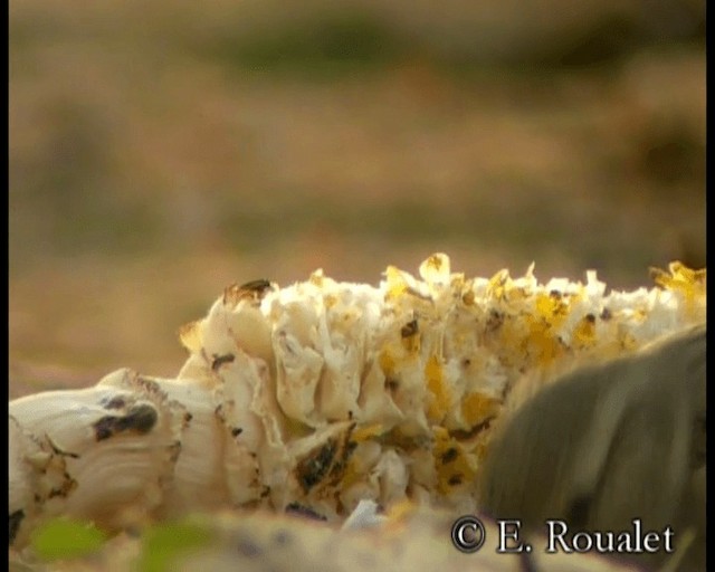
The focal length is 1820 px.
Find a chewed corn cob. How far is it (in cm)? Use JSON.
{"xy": [327, 394], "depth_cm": 36.7}
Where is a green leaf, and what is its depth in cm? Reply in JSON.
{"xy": [66, 539], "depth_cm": 35.7}
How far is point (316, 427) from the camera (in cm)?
36.7
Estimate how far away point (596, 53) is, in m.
0.389
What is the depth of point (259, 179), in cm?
38.4
